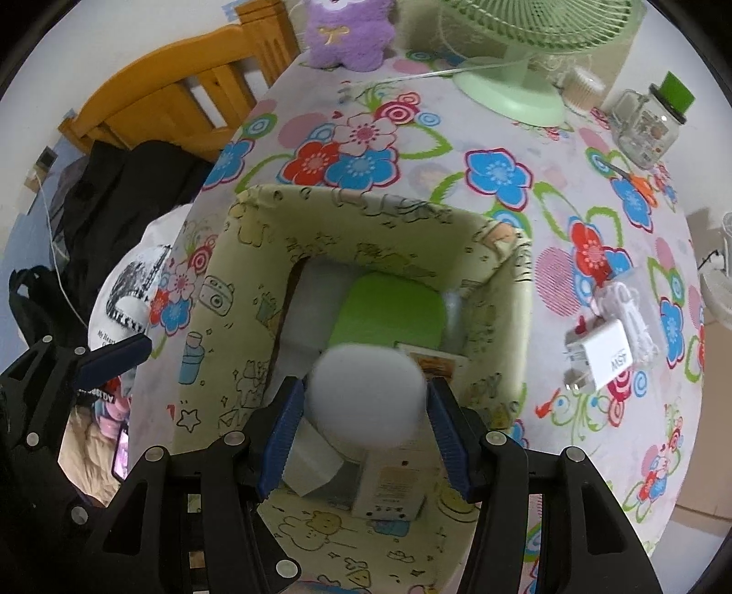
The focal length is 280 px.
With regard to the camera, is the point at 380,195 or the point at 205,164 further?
the point at 205,164

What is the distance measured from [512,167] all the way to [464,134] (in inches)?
2.58

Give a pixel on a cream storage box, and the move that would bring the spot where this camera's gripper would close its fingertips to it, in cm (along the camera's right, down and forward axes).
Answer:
(215, 320), offset (-7.7, -3.3, 0.1)

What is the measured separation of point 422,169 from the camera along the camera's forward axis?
9.66 inches

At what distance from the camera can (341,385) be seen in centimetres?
10.7

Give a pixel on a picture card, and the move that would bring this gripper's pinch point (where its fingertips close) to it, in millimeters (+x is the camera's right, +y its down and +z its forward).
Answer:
(434, 363), offset (38, -9, 22)

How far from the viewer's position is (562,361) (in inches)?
7.60

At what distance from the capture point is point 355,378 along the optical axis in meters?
0.107

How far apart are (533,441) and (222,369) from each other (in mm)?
232

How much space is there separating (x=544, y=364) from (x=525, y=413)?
4.3 cm

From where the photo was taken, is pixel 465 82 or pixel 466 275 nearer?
pixel 466 275

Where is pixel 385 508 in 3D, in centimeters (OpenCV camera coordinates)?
(1.4, 12.6, 15.0)

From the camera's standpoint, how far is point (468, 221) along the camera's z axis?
12.4cm

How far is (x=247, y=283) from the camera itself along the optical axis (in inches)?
5.92

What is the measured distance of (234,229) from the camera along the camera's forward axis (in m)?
0.133

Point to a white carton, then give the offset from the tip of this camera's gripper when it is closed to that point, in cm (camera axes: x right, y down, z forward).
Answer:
(389,484), offset (1.5, 6.9, 2.1)

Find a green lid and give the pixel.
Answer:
(675, 93)

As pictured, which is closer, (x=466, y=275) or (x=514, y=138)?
(x=466, y=275)

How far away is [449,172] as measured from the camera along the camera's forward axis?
242 mm

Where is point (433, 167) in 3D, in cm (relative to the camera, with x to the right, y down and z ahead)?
(6.8, -14.3, 24.5)

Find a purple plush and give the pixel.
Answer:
[348, 35]

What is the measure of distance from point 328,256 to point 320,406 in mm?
116
